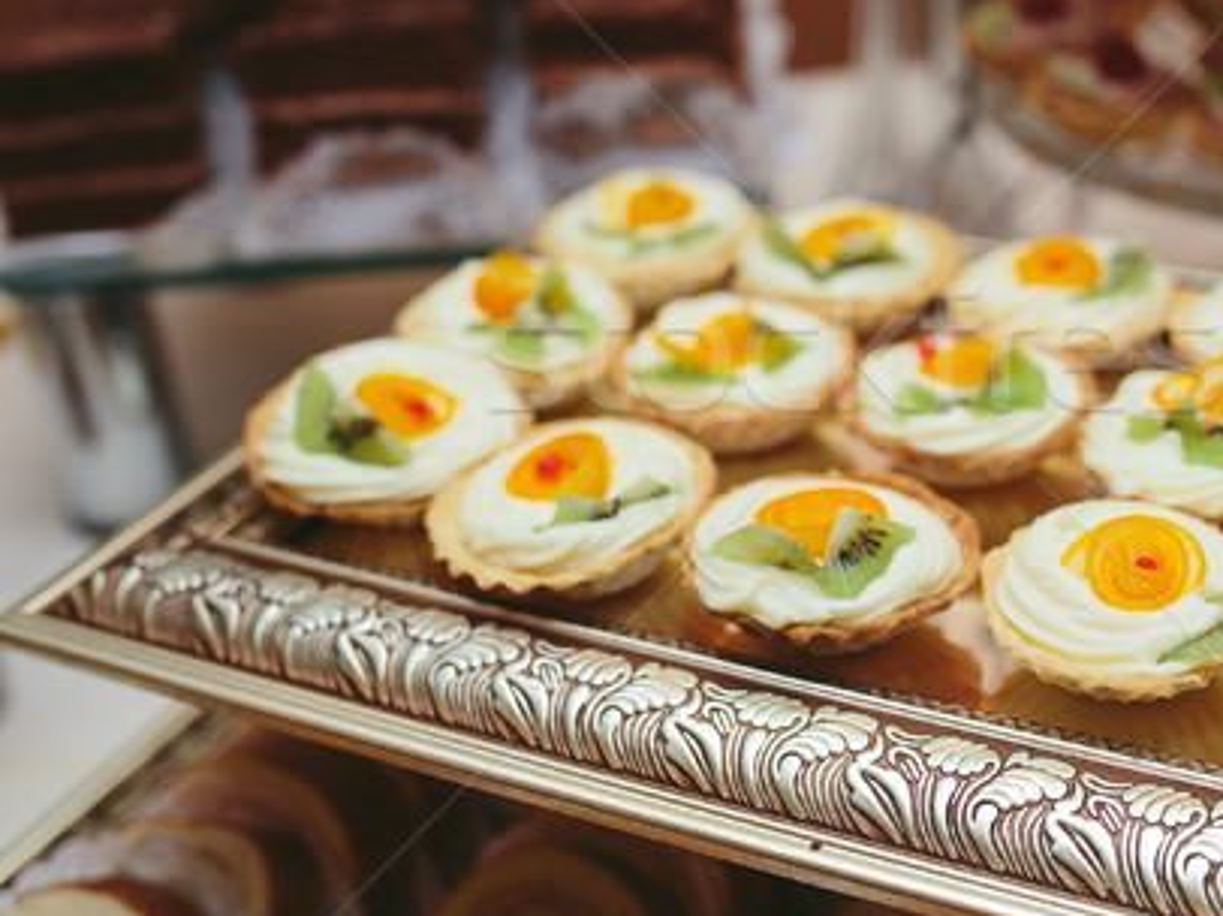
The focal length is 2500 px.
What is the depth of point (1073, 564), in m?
0.584
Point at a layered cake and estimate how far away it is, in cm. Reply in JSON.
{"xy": [365, 49], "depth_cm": 86.3}
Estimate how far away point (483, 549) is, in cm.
61.2
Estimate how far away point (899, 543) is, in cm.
59.6
